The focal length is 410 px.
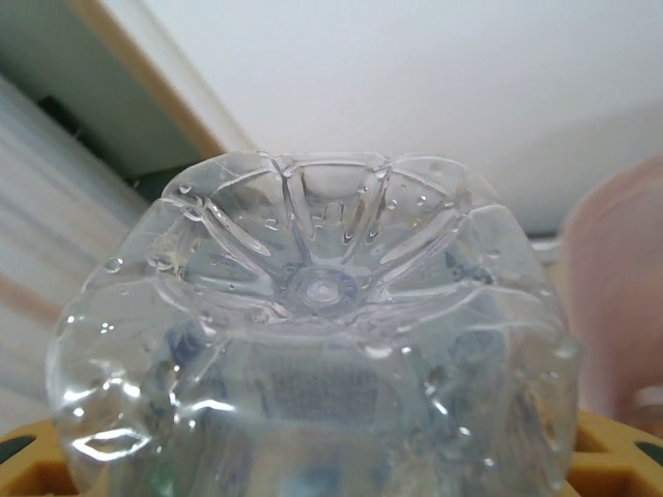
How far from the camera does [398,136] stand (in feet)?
1.901

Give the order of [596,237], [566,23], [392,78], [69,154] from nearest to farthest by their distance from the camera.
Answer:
[596,237]
[566,23]
[392,78]
[69,154]

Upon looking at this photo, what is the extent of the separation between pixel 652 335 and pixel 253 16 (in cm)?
53.7

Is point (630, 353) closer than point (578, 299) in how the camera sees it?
No

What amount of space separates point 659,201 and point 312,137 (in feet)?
1.553

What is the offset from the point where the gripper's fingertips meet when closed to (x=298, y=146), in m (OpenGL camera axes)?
(-0.050, 0.196, -0.570)

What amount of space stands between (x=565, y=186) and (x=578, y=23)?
8.89 inches

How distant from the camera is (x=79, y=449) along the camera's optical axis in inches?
2.44

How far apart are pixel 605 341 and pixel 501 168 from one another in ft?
1.016

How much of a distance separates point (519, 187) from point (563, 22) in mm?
234

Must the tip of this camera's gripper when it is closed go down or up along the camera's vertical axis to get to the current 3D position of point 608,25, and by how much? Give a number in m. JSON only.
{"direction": "up", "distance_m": 0.246}

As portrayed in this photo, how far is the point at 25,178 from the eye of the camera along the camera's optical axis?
679mm

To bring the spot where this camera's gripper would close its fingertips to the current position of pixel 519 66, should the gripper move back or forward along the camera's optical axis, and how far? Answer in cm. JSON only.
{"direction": "forward", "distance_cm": 35.3}

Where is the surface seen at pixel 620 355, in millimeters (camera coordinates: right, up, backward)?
(249, -94, -346)

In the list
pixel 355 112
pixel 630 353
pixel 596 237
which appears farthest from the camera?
pixel 355 112

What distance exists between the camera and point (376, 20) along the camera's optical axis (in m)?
0.456

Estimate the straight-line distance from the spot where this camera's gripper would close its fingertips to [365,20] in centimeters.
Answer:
46.8

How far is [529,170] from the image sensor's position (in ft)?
1.816

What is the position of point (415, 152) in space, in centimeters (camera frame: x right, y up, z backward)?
(12.6, 13.6, -59.4)

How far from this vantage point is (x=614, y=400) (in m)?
0.369

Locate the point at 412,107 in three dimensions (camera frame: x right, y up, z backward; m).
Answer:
(0.110, 0.182, -0.534)

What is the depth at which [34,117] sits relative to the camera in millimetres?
687

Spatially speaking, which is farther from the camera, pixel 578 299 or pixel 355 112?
pixel 355 112

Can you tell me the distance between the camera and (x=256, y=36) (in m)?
0.522

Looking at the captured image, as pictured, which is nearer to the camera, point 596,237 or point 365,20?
point 596,237

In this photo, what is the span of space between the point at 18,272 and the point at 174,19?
0.482m

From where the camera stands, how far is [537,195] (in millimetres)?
584
